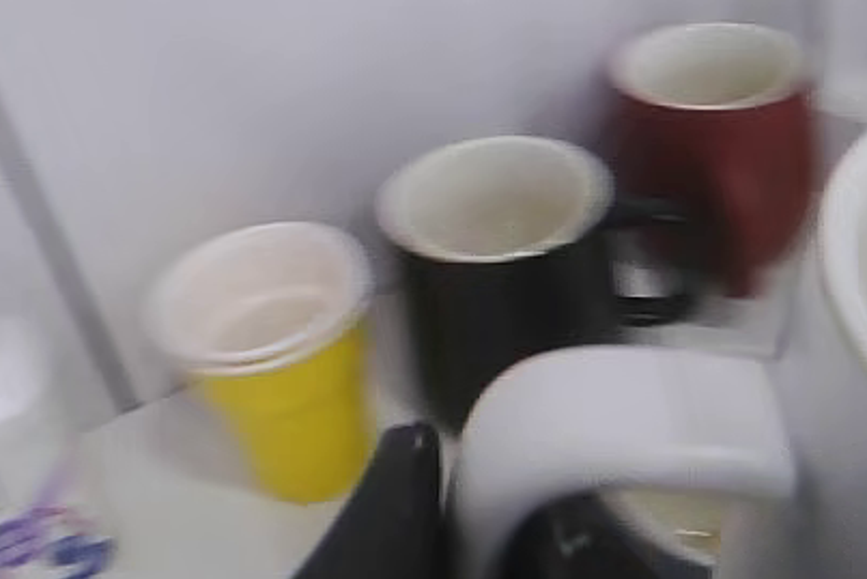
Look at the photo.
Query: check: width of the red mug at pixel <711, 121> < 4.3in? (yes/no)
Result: yes
